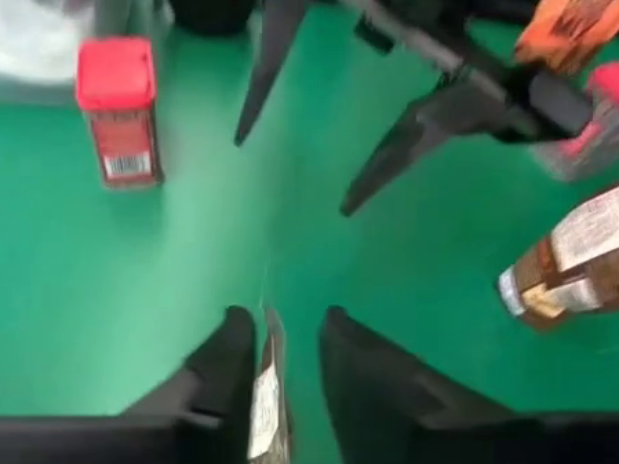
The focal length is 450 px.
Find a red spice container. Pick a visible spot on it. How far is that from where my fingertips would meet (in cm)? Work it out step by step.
Where the fingertips would meet: at (285, 330), depth ≈ 11.0 cm
Red spice container: at (116, 90), depth ≈ 28.0 cm
Ahead = object depth - fingertip depth = 28.0 - 11.0 = 17.0 cm
Right of the fingertips ≈ -9.1 cm
Down from the fingertips ≈ -12.2 cm
Total distance = sqrt(ahead^2 + right^2 + down^2) = sqrt(17.0^2 + (-9.1)^2 + (-12.2)^2) = 22.8 cm
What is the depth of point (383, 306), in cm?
31.0
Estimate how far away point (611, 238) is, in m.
0.26
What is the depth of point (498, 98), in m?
0.18
